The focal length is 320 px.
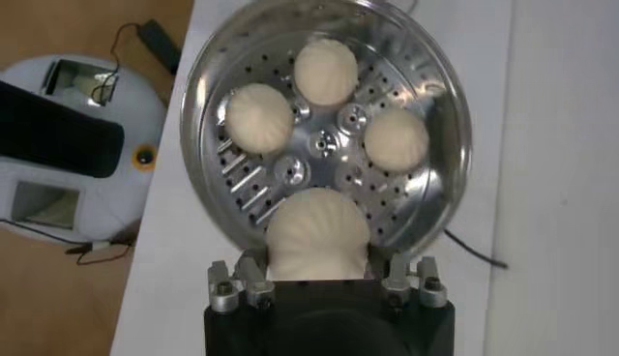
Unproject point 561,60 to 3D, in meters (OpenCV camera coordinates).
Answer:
(0.438, -0.216, 0.552)

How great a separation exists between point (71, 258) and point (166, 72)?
0.777 metres

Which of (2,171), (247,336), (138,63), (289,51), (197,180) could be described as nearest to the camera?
(247,336)

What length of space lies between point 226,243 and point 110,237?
2.270ft

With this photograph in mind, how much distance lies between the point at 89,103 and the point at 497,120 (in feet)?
3.904

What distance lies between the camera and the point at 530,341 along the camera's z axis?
481mm

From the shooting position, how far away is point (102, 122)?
918mm

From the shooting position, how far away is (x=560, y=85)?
1.768ft

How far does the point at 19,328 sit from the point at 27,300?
9.2 cm

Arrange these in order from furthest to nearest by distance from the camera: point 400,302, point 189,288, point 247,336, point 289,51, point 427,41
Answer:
1. point 189,288
2. point 289,51
3. point 427,41
4. point 400,302
5. point 247,336

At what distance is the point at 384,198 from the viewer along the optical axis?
0.393 m

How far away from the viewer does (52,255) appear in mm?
1117

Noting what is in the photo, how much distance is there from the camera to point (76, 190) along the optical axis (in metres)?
0.936

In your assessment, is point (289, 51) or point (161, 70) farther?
point (161, 70)

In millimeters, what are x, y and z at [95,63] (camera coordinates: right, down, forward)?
(-689, -383, 1004)

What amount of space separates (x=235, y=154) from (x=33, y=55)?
1332 mm

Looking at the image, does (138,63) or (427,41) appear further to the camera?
(138,63)

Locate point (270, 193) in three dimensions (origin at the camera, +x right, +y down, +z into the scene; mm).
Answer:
(-48, 12, 375)

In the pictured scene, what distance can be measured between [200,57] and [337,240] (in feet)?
0.714

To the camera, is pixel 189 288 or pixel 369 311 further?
pixel 189 288

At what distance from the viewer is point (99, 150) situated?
907 millimetres

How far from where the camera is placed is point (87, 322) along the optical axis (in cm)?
111.2

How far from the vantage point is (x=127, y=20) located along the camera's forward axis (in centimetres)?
125.8
